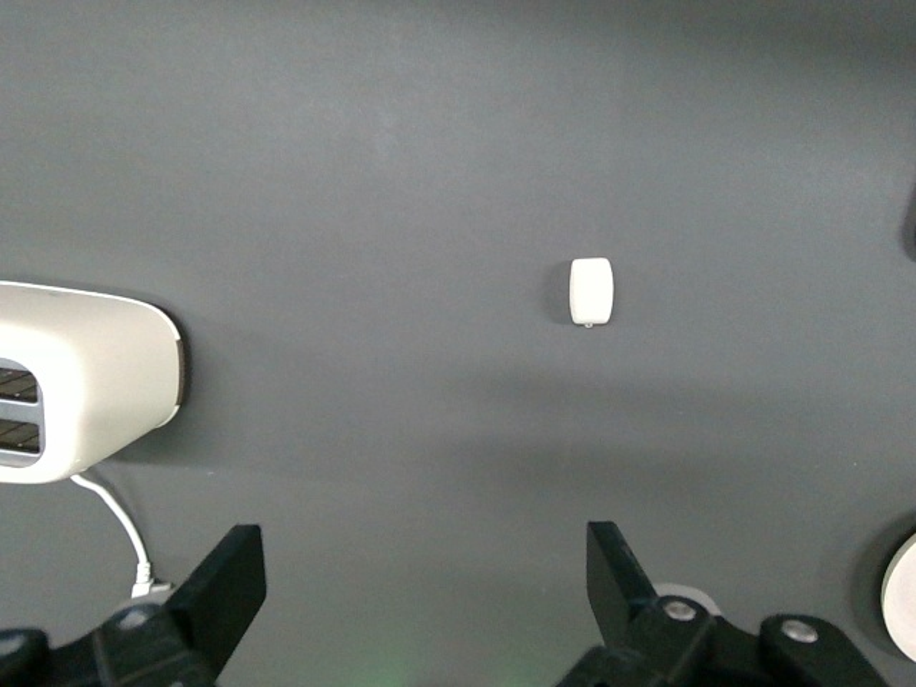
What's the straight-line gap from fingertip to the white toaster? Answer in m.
0.379 m
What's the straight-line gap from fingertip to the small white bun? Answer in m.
0.390 m
